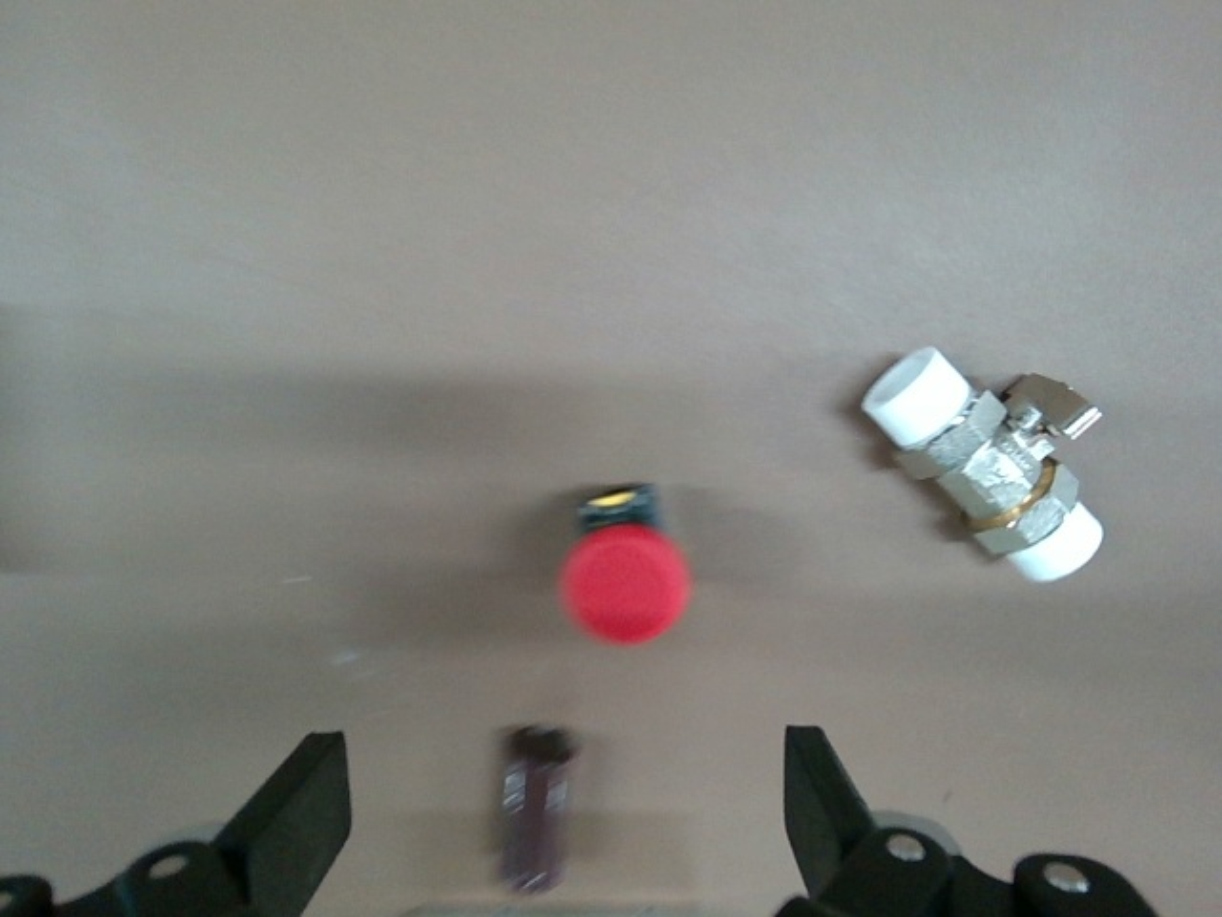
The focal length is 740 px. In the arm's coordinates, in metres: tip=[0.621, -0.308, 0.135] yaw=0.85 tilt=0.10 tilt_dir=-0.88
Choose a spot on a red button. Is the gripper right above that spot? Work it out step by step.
Red button: pixel (625, 579)
Spot straight below the gripper: (587, 626)
Gap right in the picture ~ 0.012 m
Gap up in the picture ~ 0.016 m
Picture right, in the arm's axes = (cos(yaw), sin(yaw)) = (cos(0.85), sin(0.85)) = (0.660, 0.751)
Picture up, in the arm's axes = (-sin(yaw), cos(yaw)) = (-0.751, 0.660)
Move = gap right * picture right + gap up * picture up = 0.012 * (0.660, 0.751) + 0.016 * (-0.751, 0.660) = (-0.004, 0.020) m
Goal = tip + move = (0.621, -0.308) + (-0.004, 0.020) = (0.617, -0.288) m
Distance to move = sqrt((-0.004)**2 + 0.020**2) = 0.02040 m
Lined up (within 0.02 m)? 0.02040 >= 0.02, so no
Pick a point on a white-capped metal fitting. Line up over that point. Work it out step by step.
White-capped metal fitting: pixel (982, 469)
Spot straight below the gripper: (587, 626)
Gap right in the picture ~ 0.139 m
Gap up in the picture ~ 0.041 m
Picture right, in the arm's axes = (cos(yaw), sin(yaw)) = (cos(0.85), sin(0.85)) = (0.660, 0.751)
Picture up, in the arm's axes = (-sin(yaw), cos(yaw)) = (-0.751, 0.660)
Move = gap right * picture right + gap up * picture up = 0.139 * (0.660, 0.751) + 0.041 * (-0.751, 0.660) = (0.061, 0.131) m
Goal = tip + move = (0.621, -0.308) + (0.061, 0.131) = (0.682, -0.177) m
Distance to move = sqrt(0.061**2 + 0.131**2) = 0.145 m
Lined up to begin with (within 0.02 m)? 0.145 >= 0.02, so no
